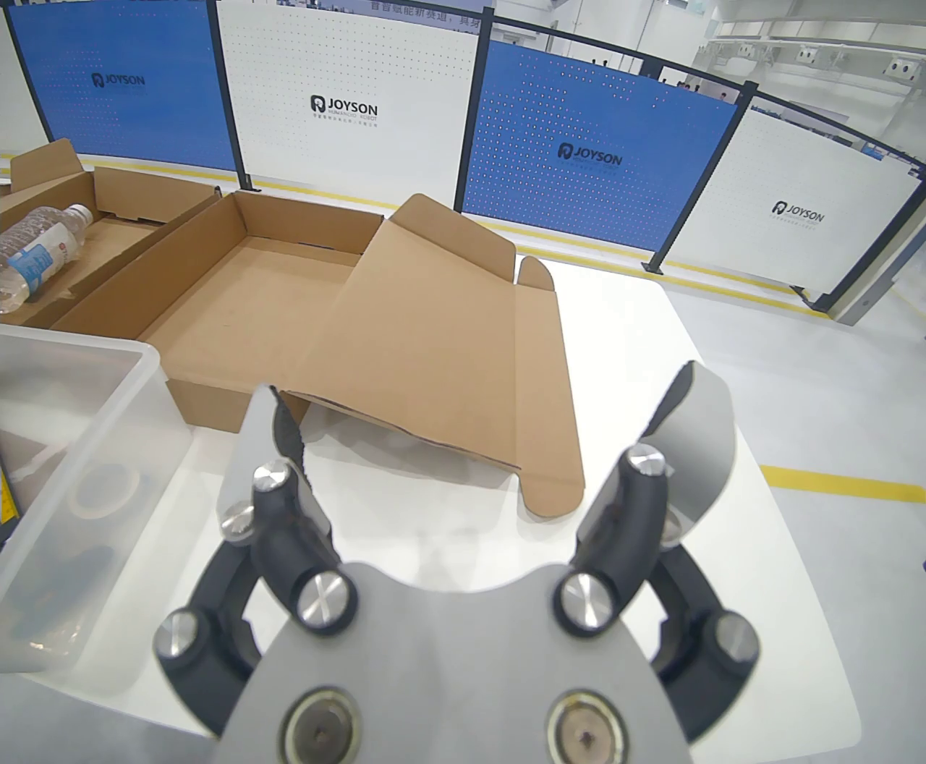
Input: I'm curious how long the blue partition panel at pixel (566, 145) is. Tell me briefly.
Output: Best guess, 140.2 cm.
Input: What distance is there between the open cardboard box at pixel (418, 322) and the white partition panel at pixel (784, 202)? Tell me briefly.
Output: Close to 285.6 cm.
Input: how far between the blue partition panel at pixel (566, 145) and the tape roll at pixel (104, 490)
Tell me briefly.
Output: About 245.6 cm apart.
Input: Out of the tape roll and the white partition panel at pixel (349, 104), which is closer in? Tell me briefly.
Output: The tape roll is closer.
